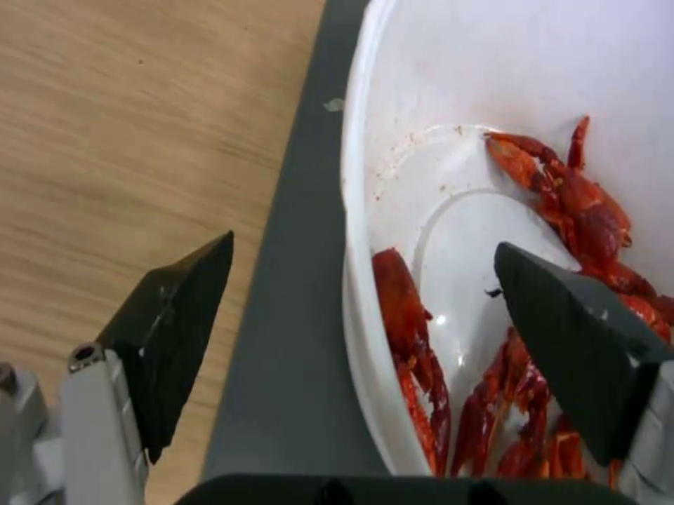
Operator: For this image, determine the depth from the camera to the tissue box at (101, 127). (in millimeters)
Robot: Not in view
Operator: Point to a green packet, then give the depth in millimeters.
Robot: Not visible
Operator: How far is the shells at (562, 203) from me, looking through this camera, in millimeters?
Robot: 211 mm
